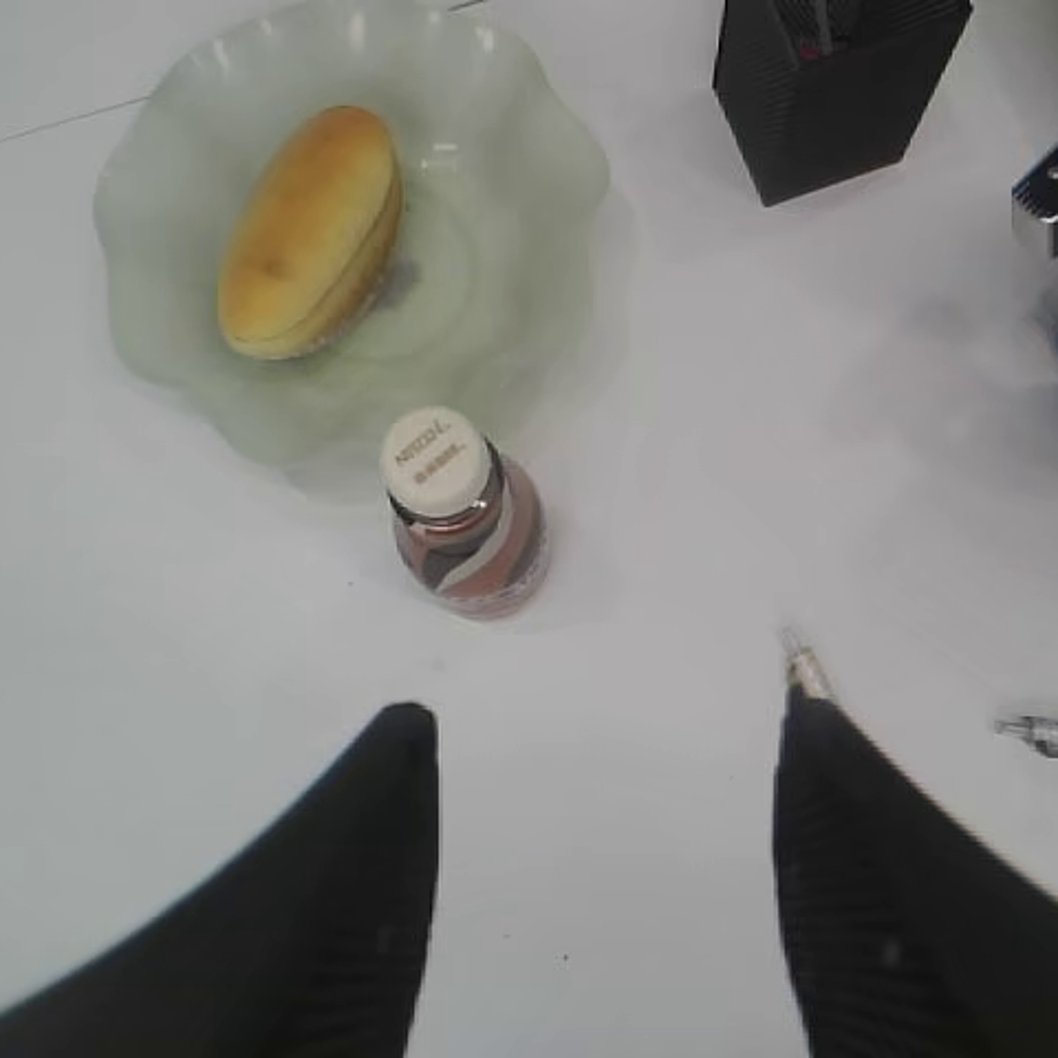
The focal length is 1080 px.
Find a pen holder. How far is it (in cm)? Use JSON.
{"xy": [825, 104], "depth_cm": 45.0}
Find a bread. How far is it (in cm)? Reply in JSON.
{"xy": [316, 232], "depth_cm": 45.0}
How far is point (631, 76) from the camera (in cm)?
53.9
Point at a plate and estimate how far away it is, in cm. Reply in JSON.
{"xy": [483, 296], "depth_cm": 50.8}
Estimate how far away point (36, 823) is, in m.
0.457
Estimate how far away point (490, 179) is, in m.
0.513
